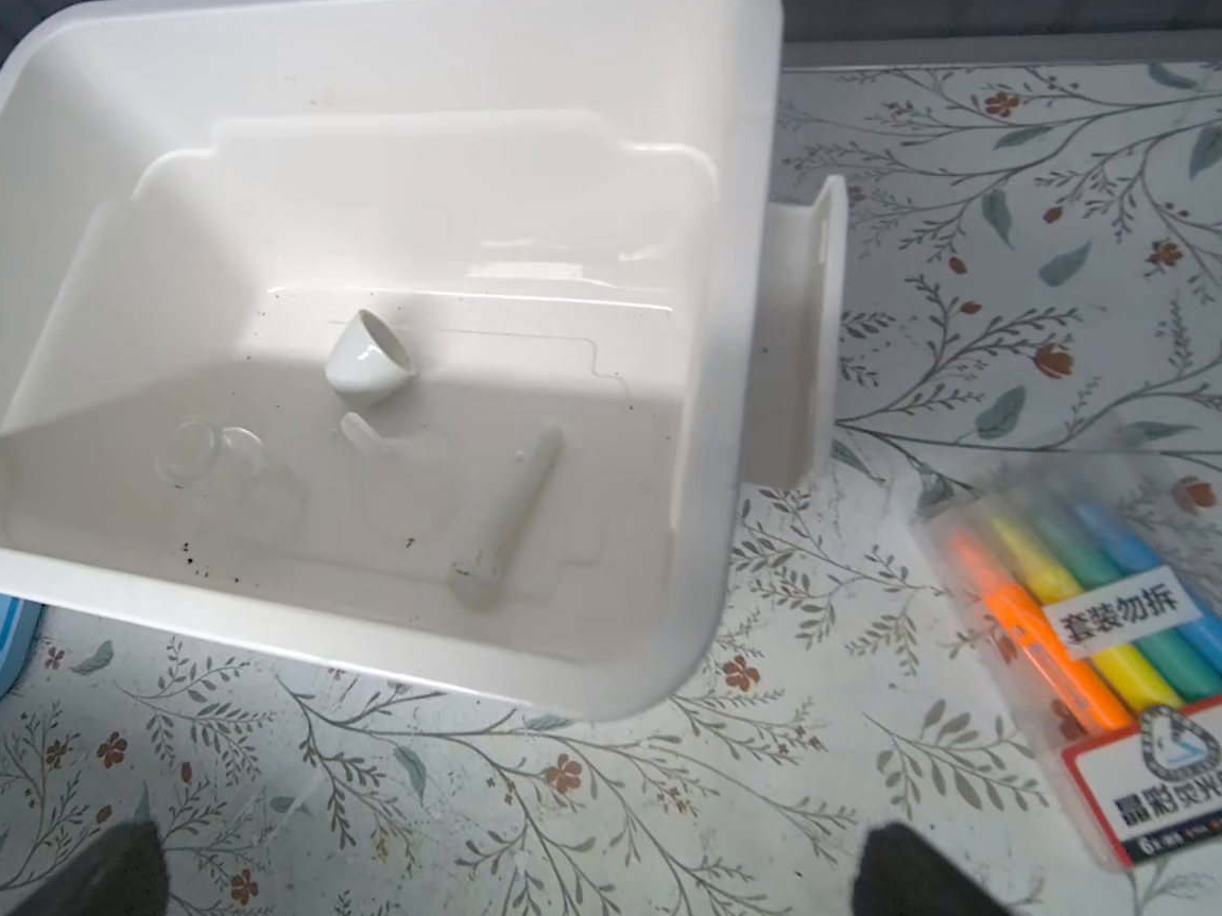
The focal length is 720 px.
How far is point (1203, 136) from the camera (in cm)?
35.4
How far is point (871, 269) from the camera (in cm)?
37.3
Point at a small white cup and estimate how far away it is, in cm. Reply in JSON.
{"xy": [368, 369], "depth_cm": 38.4}
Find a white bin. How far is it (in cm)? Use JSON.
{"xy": [475, 152], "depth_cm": 32.7}
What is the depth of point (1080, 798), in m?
0.26
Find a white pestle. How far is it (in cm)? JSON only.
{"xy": [481, 564], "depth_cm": 36.7}
